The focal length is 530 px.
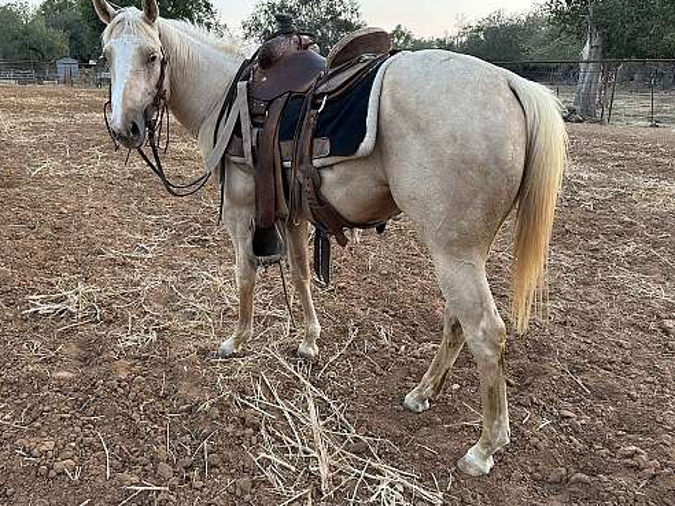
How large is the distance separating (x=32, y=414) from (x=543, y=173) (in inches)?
101

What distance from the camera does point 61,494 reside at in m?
2.10

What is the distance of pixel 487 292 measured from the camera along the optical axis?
2179 mm

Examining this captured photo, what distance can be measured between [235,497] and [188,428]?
502 millimetres

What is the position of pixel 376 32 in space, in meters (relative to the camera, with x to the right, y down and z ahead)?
(0.19, -1.06, 2.55)

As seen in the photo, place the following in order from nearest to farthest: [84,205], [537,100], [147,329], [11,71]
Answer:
1. [537,100]
2. [147,329]
3. [84,205]
4. [11,71]

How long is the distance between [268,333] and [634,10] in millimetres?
22530

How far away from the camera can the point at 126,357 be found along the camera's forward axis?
3.08m

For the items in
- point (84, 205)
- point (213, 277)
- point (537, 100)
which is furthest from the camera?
point (84, 205)

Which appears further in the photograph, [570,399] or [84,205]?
[84,205]

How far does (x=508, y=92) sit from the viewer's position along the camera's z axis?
212 centimetres

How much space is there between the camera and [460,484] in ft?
7.50

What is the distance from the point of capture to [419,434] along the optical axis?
260 cm

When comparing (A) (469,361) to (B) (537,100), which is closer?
(B) (537,100)

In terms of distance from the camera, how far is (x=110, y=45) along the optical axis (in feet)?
8.07

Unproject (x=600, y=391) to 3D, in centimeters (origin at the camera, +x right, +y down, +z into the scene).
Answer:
(140, 74, 292)

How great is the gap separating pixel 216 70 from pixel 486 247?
179 cm

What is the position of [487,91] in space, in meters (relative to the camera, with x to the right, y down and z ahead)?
(0.59, -0.63, 2.10)

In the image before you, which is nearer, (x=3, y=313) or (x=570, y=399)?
(x=570, y=399)

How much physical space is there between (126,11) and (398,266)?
287cm

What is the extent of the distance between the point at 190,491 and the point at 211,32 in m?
2.47

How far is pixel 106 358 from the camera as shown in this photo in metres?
3.04

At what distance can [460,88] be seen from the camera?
210 cm
